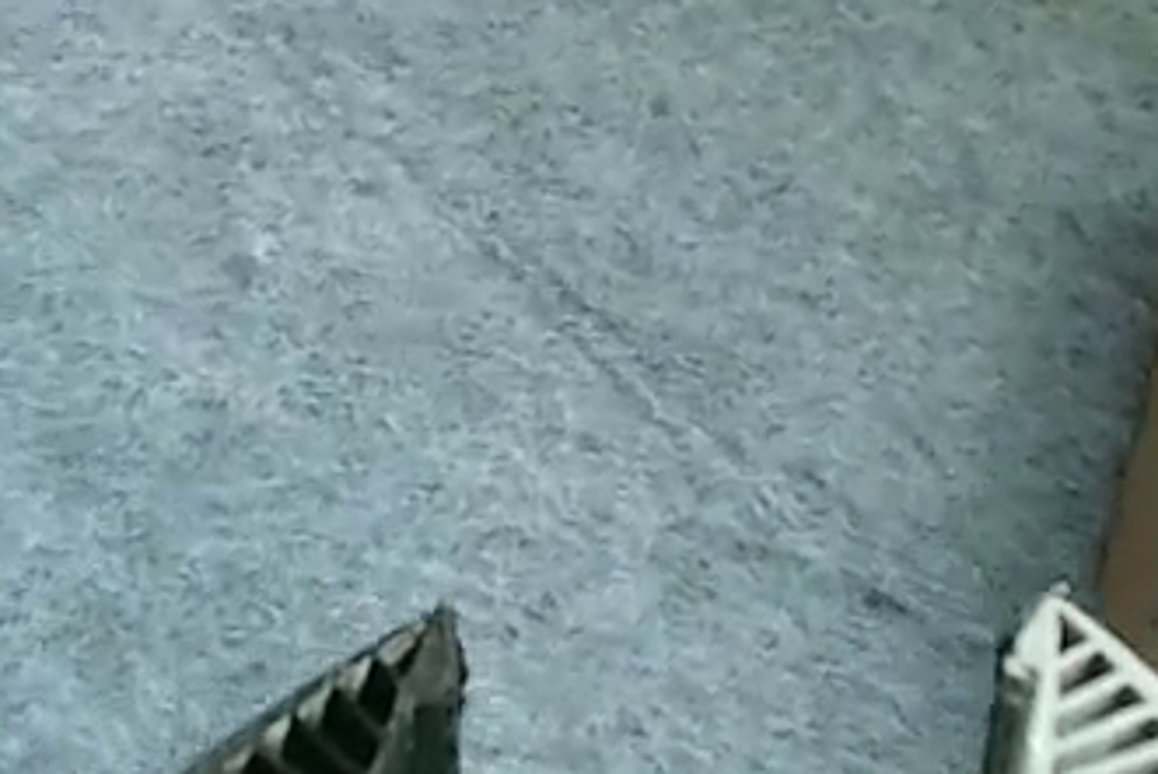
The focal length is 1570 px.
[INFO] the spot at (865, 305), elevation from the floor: 0.0 in.
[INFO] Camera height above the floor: 8.0 in.
